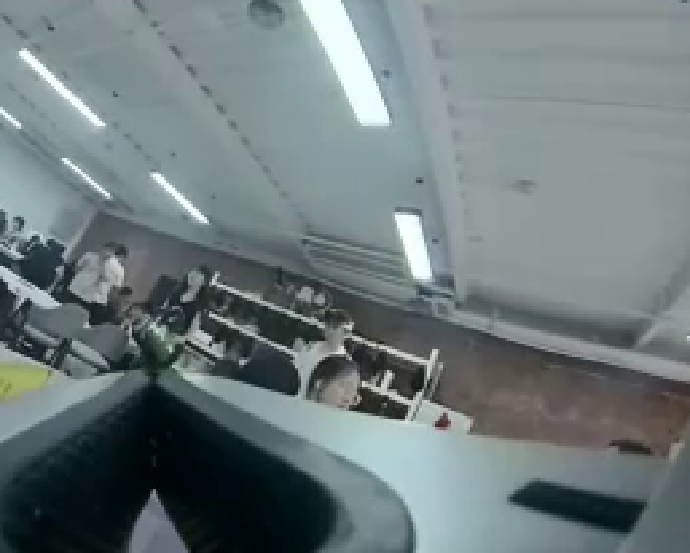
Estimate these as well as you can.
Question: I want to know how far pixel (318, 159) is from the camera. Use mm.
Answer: 3642 mm

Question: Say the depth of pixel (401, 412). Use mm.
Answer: 4191 mm

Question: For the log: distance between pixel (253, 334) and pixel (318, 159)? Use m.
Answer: 2.151 m

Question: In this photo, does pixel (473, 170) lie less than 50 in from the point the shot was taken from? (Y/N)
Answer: N

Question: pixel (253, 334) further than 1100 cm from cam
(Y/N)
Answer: N

